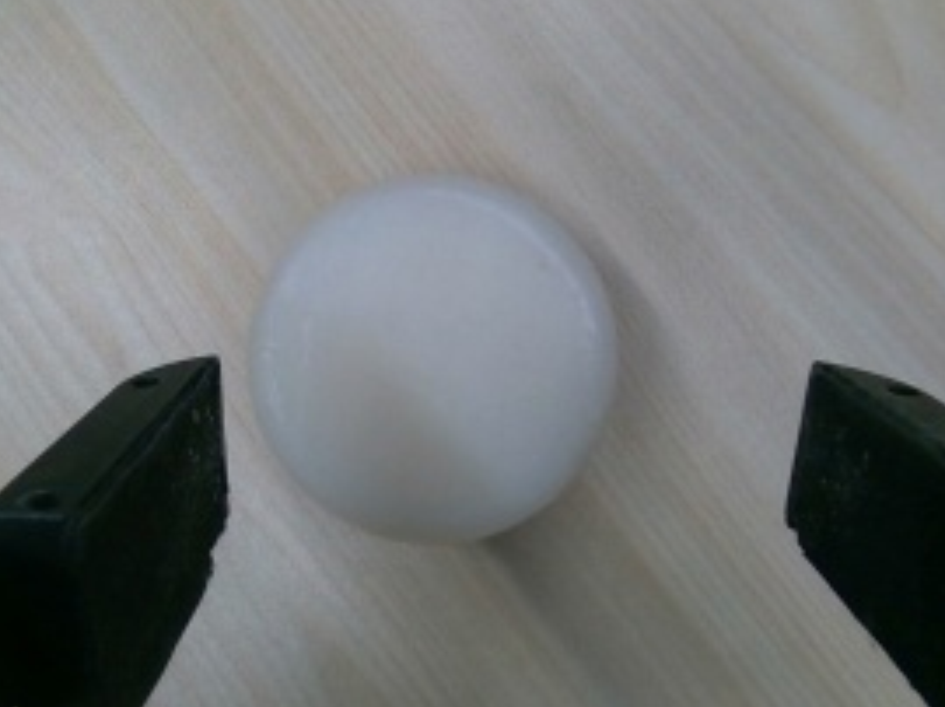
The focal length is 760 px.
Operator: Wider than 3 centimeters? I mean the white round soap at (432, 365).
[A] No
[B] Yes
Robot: [B] Yes
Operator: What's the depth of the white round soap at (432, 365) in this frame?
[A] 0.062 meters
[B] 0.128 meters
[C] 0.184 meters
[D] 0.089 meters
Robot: [B] 0.128 meters
